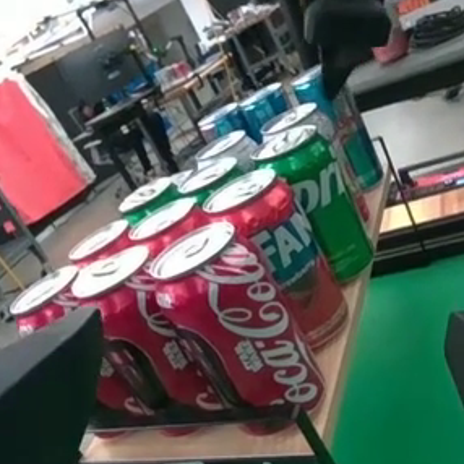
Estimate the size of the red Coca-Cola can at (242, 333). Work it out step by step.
Real size ≈ 10.9 cm
Edge pixels: (184, 239), (284, 402)
Size in the image = √((284 − 184)² + (402 − 239)²) = 191 px
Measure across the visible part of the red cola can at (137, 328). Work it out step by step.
Real size ≈ 10.8 cm
Edge pixels: (105, 259), (175, 411)
Size in the image = √((175 − 105)² + (411 − 259)²) = 167 px
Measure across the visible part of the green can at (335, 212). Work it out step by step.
Real size ≈ 12.7 cm
Edge pixels: (280, 135), (370, 262)
Size in the image = √((370 − 280)² + (262 − 135)²) = 156 px
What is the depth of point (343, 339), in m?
0.363
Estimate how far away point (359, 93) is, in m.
1.004
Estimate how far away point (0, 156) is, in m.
5.057
